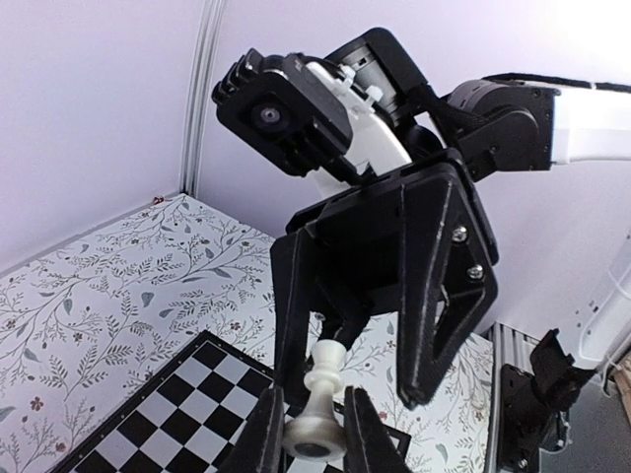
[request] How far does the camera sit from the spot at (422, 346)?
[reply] About 93 millimeters.
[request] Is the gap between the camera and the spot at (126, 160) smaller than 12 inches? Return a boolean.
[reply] false
